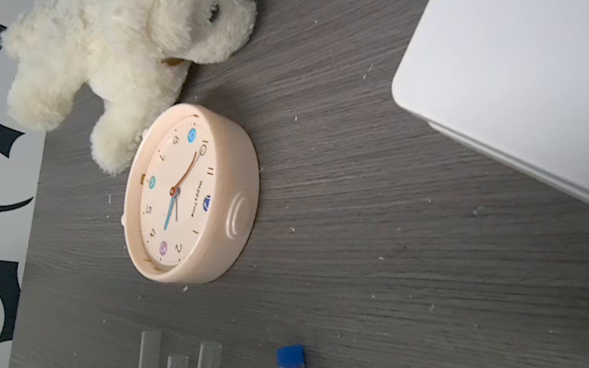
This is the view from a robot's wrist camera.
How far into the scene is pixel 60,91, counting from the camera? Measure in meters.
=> 0.358 meters.
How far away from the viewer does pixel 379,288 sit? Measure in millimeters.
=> 236 millimeters.
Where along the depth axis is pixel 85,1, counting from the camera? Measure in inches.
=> 13.2 inches.
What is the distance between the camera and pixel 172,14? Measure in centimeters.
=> 28.8 centimeters.
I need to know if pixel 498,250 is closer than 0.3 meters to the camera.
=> Yes.
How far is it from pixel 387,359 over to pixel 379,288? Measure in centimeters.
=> 3.4 centimeters.
